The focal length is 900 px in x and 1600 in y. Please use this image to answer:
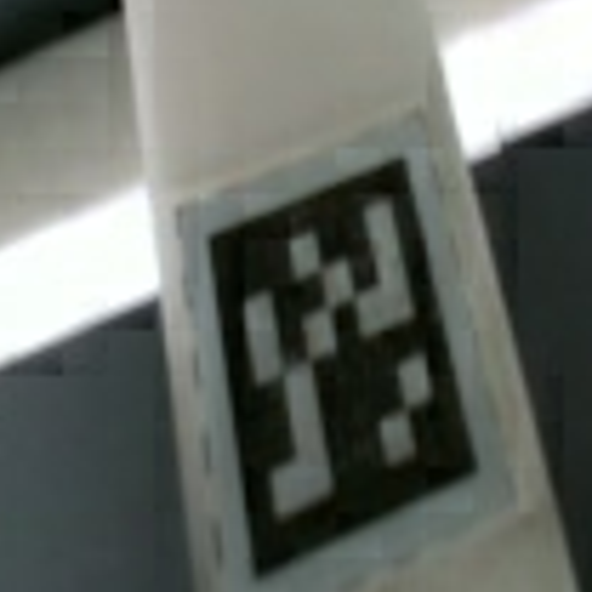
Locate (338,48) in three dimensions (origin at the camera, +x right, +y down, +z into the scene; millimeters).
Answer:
(4, -14, 88)

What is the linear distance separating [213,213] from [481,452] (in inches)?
1.07

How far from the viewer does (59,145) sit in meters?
0.189

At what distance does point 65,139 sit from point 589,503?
0.214m

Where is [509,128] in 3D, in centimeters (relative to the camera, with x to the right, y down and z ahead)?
(4.3, -1.9, 18.0)

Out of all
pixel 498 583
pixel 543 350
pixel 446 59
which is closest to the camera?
pixel 498 583

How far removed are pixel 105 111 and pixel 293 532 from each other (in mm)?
123

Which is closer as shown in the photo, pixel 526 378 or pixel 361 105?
pixel 361 105

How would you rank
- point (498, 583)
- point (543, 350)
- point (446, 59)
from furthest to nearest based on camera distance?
point (543, 350) → point (446, 59) → point (498, 583)

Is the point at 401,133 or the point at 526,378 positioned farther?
the point at 526,378

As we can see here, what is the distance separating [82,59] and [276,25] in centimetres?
11.4

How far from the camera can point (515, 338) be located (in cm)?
27.0

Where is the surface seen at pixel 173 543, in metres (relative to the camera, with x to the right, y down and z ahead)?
(-0.041, 0.047, 0.308)

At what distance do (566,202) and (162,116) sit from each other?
0.178 metres

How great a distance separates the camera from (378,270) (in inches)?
3.21

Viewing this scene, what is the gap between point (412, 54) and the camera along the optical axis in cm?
8.8

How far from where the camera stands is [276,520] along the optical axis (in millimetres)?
76

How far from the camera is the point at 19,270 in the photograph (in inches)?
7.38

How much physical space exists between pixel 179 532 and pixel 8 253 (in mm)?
130

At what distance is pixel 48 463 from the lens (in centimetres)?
27.8

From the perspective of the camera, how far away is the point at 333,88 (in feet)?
0.286

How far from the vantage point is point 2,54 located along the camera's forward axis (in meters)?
0.201

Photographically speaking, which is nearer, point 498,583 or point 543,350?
point 498,583
